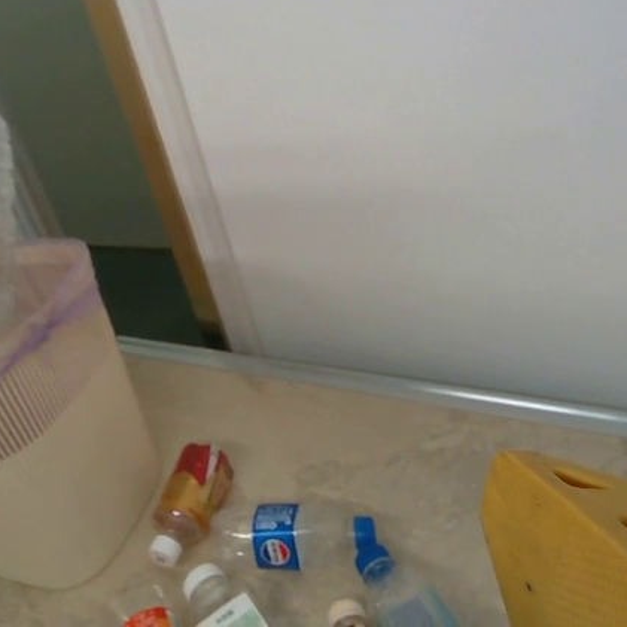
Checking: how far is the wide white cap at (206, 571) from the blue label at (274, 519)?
8.0 centimeters

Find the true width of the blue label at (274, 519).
3.9 centimeters

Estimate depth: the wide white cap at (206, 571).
55.1 centimeters

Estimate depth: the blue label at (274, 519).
56.2 centimeters

